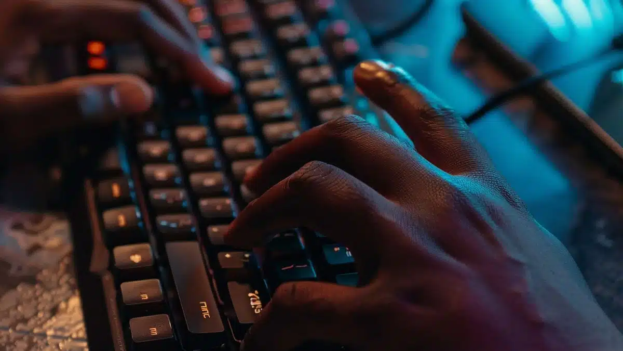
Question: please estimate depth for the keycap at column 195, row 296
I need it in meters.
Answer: Looks like 0.279 m.

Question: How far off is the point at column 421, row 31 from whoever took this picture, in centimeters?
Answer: Its depth is about 39.8 cm.

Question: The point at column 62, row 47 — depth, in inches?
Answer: 14.0 in or so.

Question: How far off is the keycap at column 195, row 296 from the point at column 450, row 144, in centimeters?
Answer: Somewhere around 9.8 cm.

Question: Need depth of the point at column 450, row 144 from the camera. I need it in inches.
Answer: The depth is 11.6 in.

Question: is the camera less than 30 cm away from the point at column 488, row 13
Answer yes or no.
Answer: No

